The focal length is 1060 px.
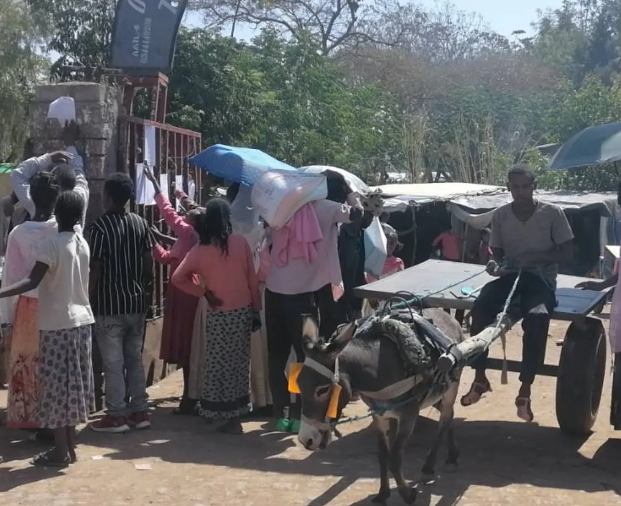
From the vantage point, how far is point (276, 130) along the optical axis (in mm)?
22394

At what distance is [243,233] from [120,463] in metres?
2.14

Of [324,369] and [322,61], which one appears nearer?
[324,369]

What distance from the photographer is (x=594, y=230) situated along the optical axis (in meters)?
18.7

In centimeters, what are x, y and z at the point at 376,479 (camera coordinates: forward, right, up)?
(630, 39, -134)

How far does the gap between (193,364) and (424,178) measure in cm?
1770

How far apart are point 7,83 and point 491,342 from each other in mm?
19347

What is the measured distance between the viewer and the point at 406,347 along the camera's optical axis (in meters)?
5.44

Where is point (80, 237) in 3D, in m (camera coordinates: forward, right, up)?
(6.61, -1.40, 0.10)

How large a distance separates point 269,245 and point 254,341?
0.84 metres

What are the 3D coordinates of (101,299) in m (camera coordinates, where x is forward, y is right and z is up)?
(7.28, -1.40, -0.31)

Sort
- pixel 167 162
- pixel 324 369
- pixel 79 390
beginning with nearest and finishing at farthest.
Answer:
pixel 324 369
pixel 79 390
pixel 167 162

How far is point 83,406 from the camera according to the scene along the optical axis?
6.53 meters

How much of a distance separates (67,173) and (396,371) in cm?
294

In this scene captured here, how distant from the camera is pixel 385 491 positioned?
562cm

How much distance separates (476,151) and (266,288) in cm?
1976

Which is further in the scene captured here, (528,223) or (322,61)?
(322,61)

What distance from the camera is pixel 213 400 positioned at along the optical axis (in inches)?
295

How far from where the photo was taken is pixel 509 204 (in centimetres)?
718

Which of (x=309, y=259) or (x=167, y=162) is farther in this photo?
(x=167, y=162)

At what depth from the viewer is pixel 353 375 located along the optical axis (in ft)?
17.2

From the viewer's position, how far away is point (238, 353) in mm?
7498

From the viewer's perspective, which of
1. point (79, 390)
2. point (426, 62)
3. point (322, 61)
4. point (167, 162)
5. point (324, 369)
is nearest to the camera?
point (324, 369)
